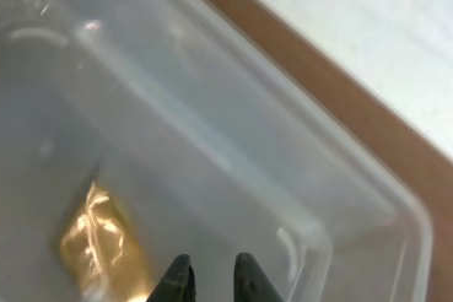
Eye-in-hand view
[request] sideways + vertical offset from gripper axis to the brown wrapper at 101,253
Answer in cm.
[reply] 7.4cm to the left and 10.8cm down
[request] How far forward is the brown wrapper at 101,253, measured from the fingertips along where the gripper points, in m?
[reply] Around 0.123m
